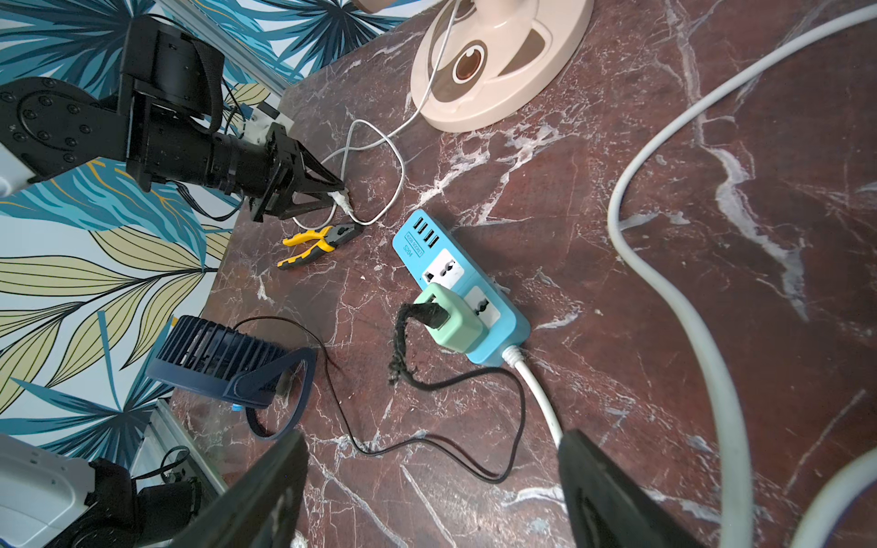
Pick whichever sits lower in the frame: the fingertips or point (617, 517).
Point (617, 517).
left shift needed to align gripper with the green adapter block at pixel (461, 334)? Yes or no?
No.
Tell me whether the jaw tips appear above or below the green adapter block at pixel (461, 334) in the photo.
Below.
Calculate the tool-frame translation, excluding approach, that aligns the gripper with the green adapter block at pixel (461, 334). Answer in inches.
right by 0.8, down by 1.7
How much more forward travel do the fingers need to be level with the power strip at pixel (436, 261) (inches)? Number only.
7.8
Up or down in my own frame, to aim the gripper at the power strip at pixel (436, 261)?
down
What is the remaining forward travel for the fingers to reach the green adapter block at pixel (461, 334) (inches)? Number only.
4.2
